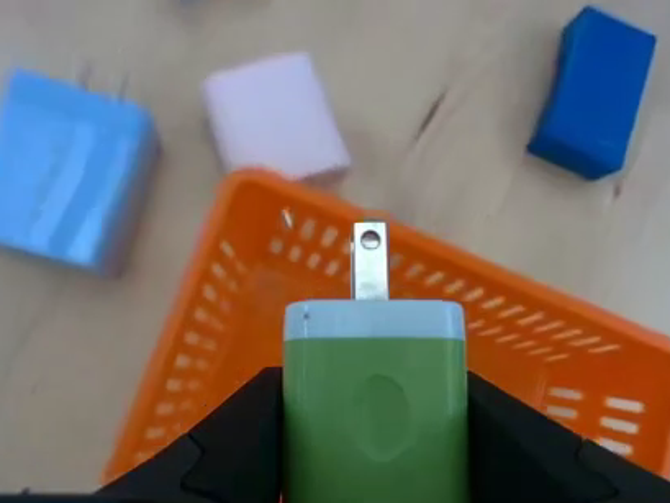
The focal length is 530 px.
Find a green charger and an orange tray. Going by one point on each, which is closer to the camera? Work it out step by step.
Green charger: at (374, 377), depth ≈ 8.4 cm
Orange tray: at (585, 366), depth ≈ 18.6 cm
Comparison: 8.4 < 18.6
Closer: green charger
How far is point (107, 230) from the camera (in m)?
0.164
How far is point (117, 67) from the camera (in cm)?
19.4
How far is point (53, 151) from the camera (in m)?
0.161
